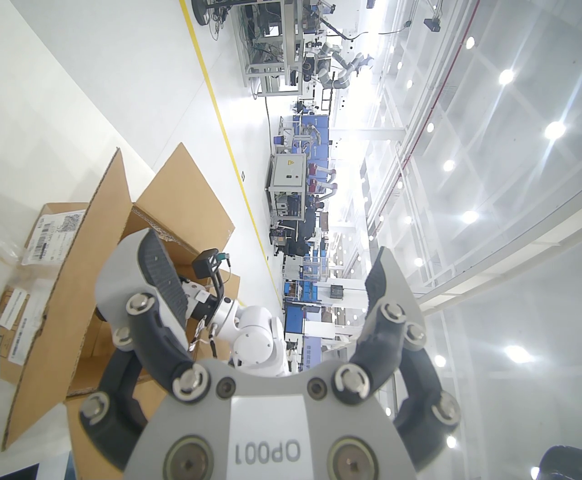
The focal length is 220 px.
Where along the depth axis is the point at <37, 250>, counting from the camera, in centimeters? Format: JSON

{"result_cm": 31.3}

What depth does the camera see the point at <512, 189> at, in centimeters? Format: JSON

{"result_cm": 333.8}

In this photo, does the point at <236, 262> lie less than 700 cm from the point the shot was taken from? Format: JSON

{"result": true}

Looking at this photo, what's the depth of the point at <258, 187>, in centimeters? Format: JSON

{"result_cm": 424.6}

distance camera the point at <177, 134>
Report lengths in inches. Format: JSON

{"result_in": 66.8}

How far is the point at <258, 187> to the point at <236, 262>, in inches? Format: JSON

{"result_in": 67.6}

